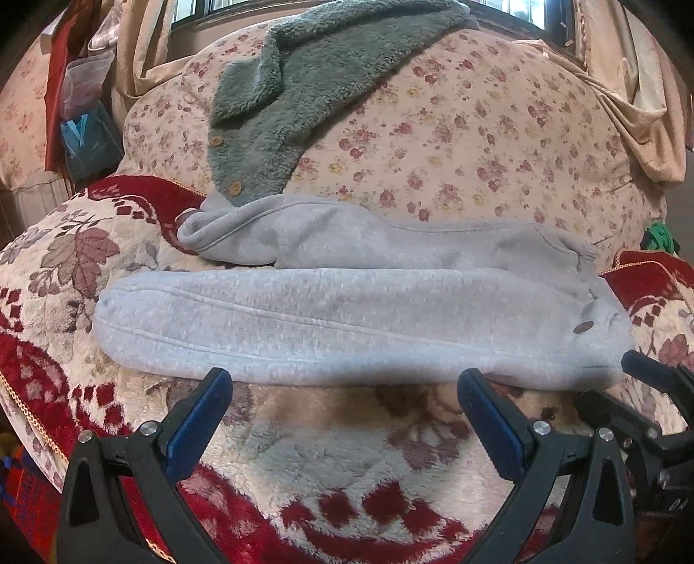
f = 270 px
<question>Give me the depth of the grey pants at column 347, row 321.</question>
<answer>Approx. 23.5 centimetres</answer>
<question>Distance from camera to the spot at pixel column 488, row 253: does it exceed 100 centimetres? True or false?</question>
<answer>False</answer>
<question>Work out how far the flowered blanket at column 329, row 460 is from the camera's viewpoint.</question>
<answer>Approx. 16.5 centimetres</answer>
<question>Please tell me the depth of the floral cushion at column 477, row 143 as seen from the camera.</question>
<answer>Approx. 40.0 centimetres</answer>
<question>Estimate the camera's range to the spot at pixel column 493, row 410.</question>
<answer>Approx. 7.7 centimetres</answer>
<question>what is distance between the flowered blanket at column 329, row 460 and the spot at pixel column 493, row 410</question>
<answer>Approx. 13.5 centimetres</answer>
